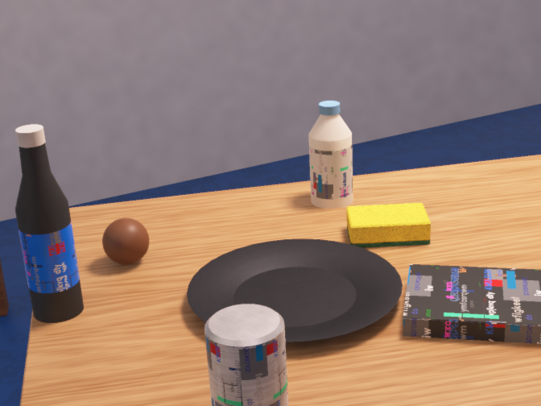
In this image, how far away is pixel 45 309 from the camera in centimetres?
107.9

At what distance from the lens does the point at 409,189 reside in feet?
4.61

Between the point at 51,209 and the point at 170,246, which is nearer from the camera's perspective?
the point at 51,209

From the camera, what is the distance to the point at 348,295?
3.616 feet

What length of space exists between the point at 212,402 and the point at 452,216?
1.858ft

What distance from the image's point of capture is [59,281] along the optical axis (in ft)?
3.50

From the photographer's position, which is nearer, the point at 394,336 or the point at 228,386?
the point at 228,386

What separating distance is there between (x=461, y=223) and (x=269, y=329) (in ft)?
1.74

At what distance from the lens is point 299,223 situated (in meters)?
1.31

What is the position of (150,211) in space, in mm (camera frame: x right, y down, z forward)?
(-180, 13, 1379)

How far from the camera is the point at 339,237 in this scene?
4.140ft

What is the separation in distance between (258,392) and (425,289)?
0.31 meters

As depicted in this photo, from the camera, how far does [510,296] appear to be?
104.2 cm

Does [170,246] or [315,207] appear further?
[315,207]

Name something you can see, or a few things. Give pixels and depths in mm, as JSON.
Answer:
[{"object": "ball", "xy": [125, 241], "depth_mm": 1183}, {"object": "plate", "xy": [300, 285], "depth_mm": 1131}, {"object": "sponge", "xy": [388, 225], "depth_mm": 1214}, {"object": "bottle", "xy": [331, 159], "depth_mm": 1322}]

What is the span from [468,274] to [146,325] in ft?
1.26

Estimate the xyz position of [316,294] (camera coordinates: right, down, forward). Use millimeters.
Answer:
(56, 110, 1108)

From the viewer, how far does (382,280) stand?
111.2cm
